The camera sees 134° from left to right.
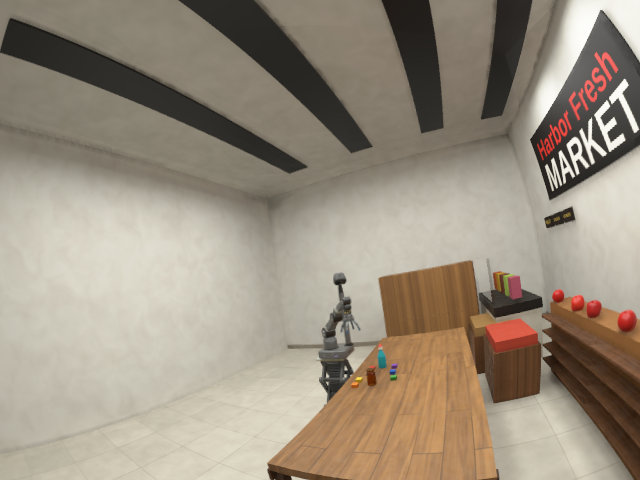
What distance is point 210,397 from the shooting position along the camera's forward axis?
3646 mm

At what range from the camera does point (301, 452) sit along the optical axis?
1057 millimetres

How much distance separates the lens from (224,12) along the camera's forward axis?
165.4cm

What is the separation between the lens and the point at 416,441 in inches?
38.83

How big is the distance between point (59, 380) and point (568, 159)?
23.262 feet

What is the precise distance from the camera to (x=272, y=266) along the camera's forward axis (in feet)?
22.422

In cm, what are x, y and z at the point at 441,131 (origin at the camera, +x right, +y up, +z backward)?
(231.1, 206.3, -457.2)

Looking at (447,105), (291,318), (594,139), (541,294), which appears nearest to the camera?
(594,139)

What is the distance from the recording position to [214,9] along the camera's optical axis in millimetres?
1592

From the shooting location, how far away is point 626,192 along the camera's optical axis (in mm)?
1437

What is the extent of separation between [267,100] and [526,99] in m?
4.149

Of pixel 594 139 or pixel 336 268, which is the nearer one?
pixel 594 139

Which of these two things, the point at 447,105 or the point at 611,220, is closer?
the point at 611,220

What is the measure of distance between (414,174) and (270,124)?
3.351 meters

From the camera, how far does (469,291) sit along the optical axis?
3.833 meters

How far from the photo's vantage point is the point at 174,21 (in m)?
1.612

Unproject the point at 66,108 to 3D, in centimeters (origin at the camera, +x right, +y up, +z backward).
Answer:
(-305.3, 158.4, -200.1)

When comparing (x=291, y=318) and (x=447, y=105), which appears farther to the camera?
(x=291, y=318)

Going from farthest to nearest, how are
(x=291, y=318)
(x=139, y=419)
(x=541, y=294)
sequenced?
(x=291, y=318), (x=541, y=294), (x=139, y=419)

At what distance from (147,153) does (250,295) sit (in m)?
3.629

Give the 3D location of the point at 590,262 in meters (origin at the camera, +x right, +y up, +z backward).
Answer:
(3.639, -0.303, -2.385)

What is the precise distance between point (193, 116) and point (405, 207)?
443.6 cm

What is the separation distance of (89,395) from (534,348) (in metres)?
5.274
